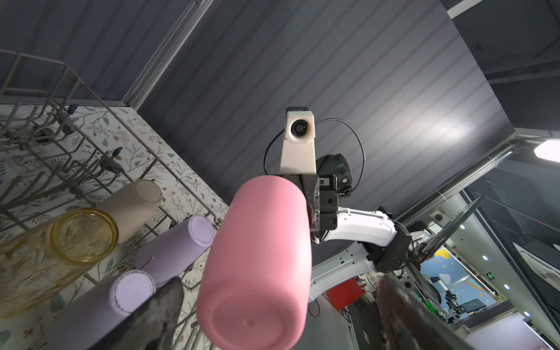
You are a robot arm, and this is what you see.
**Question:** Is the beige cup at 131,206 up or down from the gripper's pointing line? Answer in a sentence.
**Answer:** For pointing at the beige cup at 131,206, the required vertical shift in the gripper's own frame is down.

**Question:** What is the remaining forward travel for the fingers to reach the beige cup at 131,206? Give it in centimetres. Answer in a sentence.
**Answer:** The along-axis distance from the fingertips to the beige cup at 131,206 works out to 21.1cm.

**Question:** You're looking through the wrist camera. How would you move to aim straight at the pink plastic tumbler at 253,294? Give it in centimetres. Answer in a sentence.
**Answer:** Aiming the tool tip at the pink plastic tumbler at 253,294 without moving forward requires 1.2cm left and 0.4cm down.

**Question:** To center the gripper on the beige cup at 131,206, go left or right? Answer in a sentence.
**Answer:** To line up with the beige cup at 131,206, the gripper must shift left.

